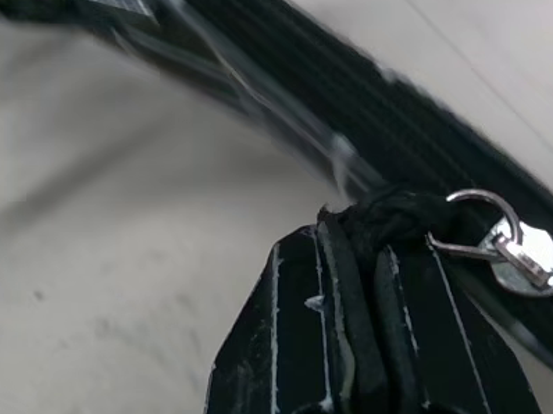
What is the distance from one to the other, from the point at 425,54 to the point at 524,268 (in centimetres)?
18.6

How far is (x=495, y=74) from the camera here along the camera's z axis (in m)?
0.25

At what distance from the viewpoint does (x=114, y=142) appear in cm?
20.9

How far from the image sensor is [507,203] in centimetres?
8.9

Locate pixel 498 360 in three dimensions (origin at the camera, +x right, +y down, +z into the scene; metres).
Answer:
(0.026, 0.018, 0.064)

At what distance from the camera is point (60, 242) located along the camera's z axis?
7.54 inches

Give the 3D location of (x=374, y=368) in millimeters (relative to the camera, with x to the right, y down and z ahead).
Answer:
(11, 18, 62)

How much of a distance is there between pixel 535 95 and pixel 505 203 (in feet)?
0.60

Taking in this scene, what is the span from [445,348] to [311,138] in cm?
4.9

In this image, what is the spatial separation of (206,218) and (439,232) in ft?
0.40

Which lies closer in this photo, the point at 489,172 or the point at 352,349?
the point at 352,349

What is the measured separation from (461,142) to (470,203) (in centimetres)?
1.1

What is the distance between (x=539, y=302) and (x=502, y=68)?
7.50 inches

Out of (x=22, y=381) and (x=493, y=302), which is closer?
(x=493, y=302)

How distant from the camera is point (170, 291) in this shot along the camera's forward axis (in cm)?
18.5

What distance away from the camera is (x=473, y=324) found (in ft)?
0.22

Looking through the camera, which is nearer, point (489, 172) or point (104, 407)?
point (489, 172)

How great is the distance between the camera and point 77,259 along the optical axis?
0.19 meters

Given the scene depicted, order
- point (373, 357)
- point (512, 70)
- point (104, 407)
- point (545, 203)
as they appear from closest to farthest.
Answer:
1. point (373, 357)
2. point (545, 203)
3. point (104, 407)
4. point (512, 70)

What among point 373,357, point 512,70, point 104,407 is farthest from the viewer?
point 512,70

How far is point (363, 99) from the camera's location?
0.09 meters

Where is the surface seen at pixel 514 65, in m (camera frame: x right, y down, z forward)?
(0.112, -0.066, 0.250)

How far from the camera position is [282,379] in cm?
6.0
